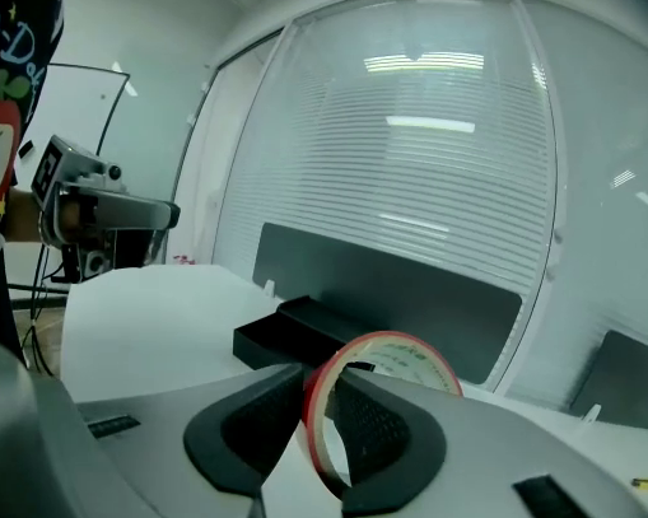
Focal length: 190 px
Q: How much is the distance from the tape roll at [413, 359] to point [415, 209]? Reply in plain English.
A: The distance from the tape roll at [413, 359] to point [415, 209] is 18.3 in.
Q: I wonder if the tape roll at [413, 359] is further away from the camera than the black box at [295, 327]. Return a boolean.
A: False
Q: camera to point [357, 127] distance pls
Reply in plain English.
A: From where the picture was taken, point [357, 127] is about 22.6 in away.
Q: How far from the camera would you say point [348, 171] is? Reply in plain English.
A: The camera sees point [348, 171] at a depth of 23.1 in.
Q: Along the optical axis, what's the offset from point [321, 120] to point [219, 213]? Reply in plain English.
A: Point [219, 213] is farther from the camera than point [321, 120] by 10.0 in.
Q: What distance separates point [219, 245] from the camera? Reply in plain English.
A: The distance between the lens and point [219, 245] is 35.4 in.
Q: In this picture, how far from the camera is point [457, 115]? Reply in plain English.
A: The distance from the camera to point [457, 115] is 16.4 in.
